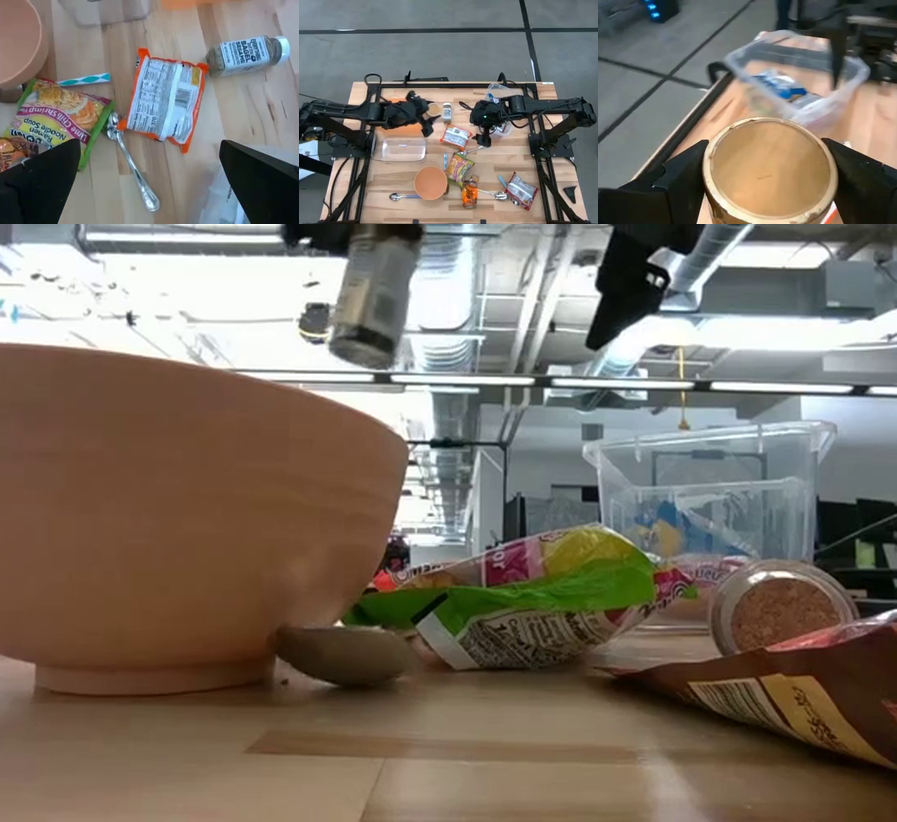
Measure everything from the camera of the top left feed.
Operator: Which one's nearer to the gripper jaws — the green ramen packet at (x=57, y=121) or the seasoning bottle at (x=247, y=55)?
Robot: The green ramen packet
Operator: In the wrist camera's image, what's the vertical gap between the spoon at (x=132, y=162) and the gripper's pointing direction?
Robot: 13.0 centimeters down
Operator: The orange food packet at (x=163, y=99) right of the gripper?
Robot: Yes
